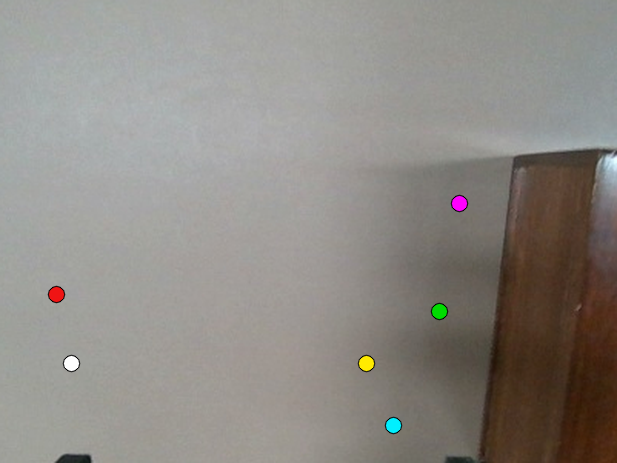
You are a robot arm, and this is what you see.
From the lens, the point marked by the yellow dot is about 659 mm away.
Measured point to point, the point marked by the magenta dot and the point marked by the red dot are 460 mm apart.
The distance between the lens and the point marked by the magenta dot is 637 mm.
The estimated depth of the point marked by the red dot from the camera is 673 mm.
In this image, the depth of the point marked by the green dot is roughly 649 mm.
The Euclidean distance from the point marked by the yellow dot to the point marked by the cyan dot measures 78 mm.
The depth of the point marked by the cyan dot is 664 mm.
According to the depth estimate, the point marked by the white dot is 679 mm from the camera.
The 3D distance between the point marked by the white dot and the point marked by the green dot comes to 423 mm.
